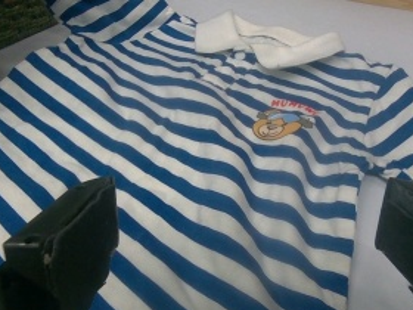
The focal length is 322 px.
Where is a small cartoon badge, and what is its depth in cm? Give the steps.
Location: (282, 123)
Edge pixels: (254, 124), (312, 124)
Size in pixels = 312 - 254 = 58 px
Physical size: about 3.7 cm
Depth = focal length * physical size / size in pixels = 322 * 3.7 / 58 = 20.5 cm
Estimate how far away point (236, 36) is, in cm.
28.5
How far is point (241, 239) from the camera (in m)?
0.148
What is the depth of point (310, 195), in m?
0.168
